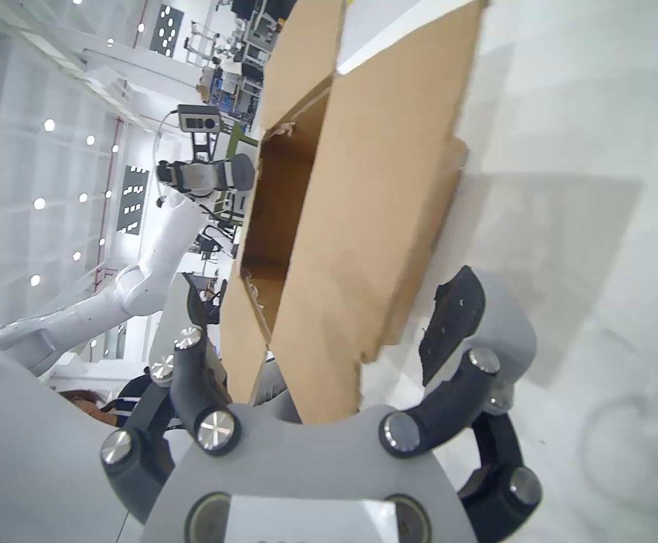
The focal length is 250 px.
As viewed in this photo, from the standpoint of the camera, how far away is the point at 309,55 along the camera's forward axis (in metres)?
0.209

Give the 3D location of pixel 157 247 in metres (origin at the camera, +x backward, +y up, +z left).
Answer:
(-0.562, 0.043, 0.378)

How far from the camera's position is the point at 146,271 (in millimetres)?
581

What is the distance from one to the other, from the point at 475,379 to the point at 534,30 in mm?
313

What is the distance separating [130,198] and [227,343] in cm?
741.5

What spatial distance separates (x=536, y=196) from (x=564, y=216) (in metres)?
0.027

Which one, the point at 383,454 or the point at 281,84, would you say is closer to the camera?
the point at 383,454

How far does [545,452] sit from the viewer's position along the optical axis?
0.154 metres

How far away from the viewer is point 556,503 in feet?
0.461

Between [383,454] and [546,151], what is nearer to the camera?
[383,454]

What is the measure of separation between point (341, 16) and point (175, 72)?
270.45 inches

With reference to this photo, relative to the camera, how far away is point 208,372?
7.9cm

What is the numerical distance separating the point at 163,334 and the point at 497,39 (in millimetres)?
373

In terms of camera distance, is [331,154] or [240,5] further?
[240,5]

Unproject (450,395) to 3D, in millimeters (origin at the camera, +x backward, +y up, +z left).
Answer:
(-64, -35, -35)

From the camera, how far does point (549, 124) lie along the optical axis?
7.01 inches

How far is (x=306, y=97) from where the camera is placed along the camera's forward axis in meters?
0.227

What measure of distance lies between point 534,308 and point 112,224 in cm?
788.1

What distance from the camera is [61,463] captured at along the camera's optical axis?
328mm

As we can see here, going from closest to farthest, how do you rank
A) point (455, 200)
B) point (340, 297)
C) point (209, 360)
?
point (209, 360) < point (340, 297) < point (455, 200)

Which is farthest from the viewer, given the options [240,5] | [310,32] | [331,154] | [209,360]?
[240,5]

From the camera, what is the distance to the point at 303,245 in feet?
0.594

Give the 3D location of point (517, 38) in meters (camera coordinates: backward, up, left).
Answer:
(-0.202, 0.216, -0.188)
